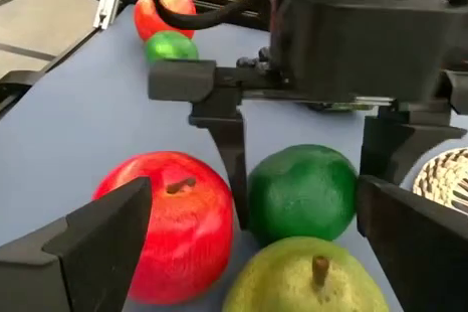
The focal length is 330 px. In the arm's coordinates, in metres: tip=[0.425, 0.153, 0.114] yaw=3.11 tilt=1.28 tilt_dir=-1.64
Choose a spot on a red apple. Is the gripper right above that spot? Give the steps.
Red apple: pixel (183, 262)
Going straight down, the gripper lands at: (229, 284)
Offset right in the image ~ -0.022 m
Offset up in the image ~ 0.007 m
Image right, in the arm's axes = (cos(yaw), sin(yaw)) = (cos(3.11), sin(3.11)) = (-1.000, 0.032)
Image up, in the arm's axes = (-sin(yaw), cos(yaw)) = (-0.032, -1.000)
Move = offset right * image right + offset up * image up = -0.022 * (-1.000, 0.032) + 0.007 * (-0.032, -1.000) = (0.022, -0.008) m
Goal = tip + move = (0.425, 0.153) + (0.022, -0.008) = (0.447, 0.145) m
Length of the move = sqrt(0.022**2 + (-0.008)**2) = 0.023 m
Lined up (within 0.02 m)? 0.023 >= 0.02, so no
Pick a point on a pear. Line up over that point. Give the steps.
Pear: pixel (303, 276)
Going straight down, the gripper lands at: (229, 284)
Offset right in the image ~ 0.023 m
Offset up in the image ~ -0.013 m (as if seen from straight overhead; perspective puts the point's pixel above the landing spot)
Image right, in the arm's axes = (cos(yaw), sin(yaw)) = (cos(3.11), sin(3.11)) = (-1.000, 0.032)
Image up, in the arm's axes = (-sin(yaw), cos(yaw)) = (-0.032, -1.000)
Move = offset right * image right + offset up * image up = 0.023 * (-1.000, 0.032) + (-0.013) * (-0.032, -1.000) = (-0.023, 0.014) m
Goal = tip + move = (0.425, 0.153) + (-0.023, 0.014) = (0.402, 0.167) m
Length of the move = sqrt((-0.023)**2 + 0.014**2) = 0.027 m
Lined up to begin with (within 0.02 m)? 0.027 >= 0.02, so no
